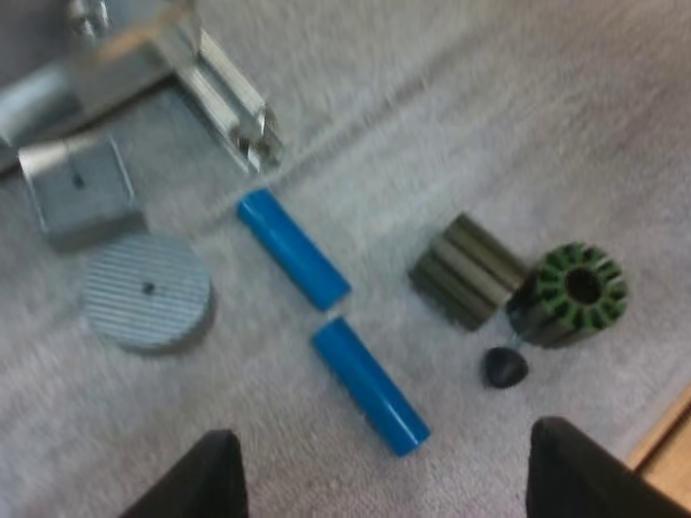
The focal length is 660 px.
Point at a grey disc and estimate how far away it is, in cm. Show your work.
Position in the image: (147, 291)
Edges: (84, 293), (212, 293)
Size in pixels = 212 - 84 = 128 px
Real size ≈ 4.9 cm
Depth = focal length × real size / size in pixels = 660 × 4.9 / 128 = 25.3 cm
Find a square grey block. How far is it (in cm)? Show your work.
Position in the image: (80, 186)
Edges: (65, 139), (98, 240)
Size in pixels = √((98 - 65)² + (240 - 139)²) = 106 px
Real size ≈ 4.5 cm
Depth = focal length × real size / size in pixels = 660 × 4.5 / 106 = 28.0 cm
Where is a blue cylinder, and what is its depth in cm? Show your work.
Position in the image: (337, 342)
Edges: (323, 327), (416, 447)
Size in pixels = √((416 - 323)² + (447 - 327)²) = 152 px
Real size ≈ 6.4 cm
Depth = focal length × real size / size in pixels = 660 × 6.4 / 152 = 27.8 cm
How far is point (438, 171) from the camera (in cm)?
33.4
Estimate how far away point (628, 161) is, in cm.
35.1
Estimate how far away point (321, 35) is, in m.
0.353
